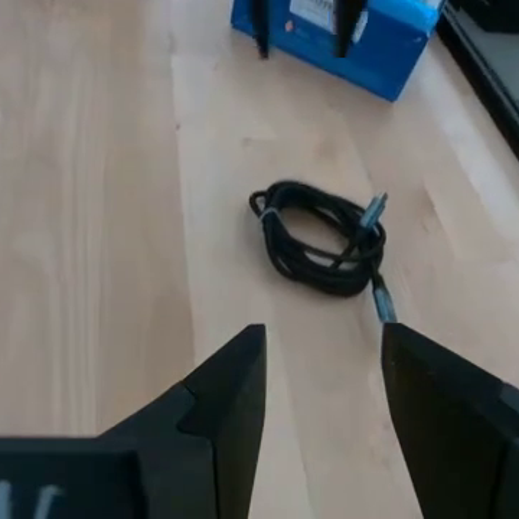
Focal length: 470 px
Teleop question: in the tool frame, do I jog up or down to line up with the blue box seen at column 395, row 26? Up
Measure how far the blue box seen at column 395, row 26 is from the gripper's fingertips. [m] About 0.340 meters
